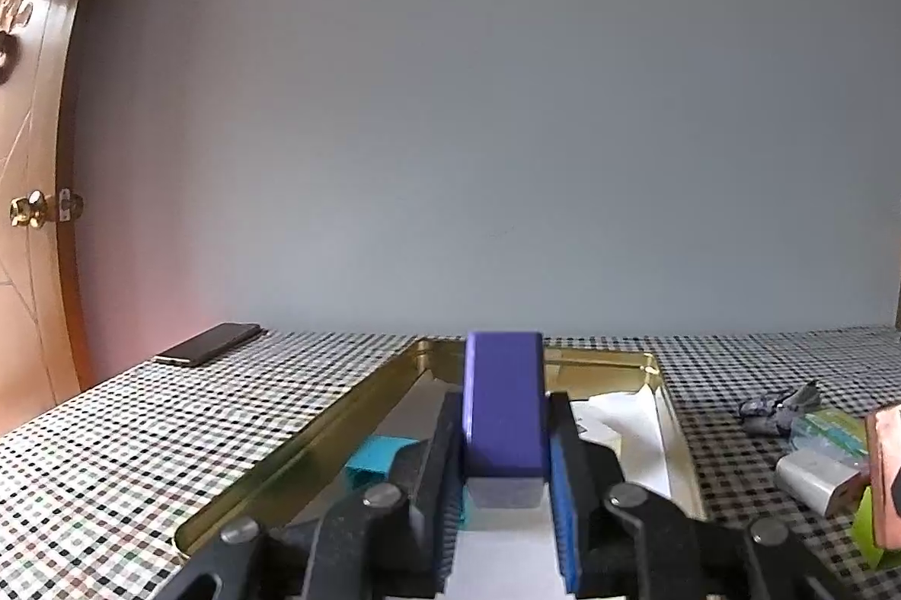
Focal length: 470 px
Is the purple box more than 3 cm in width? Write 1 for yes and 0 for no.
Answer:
0
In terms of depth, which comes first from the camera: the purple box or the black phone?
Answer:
the purple box
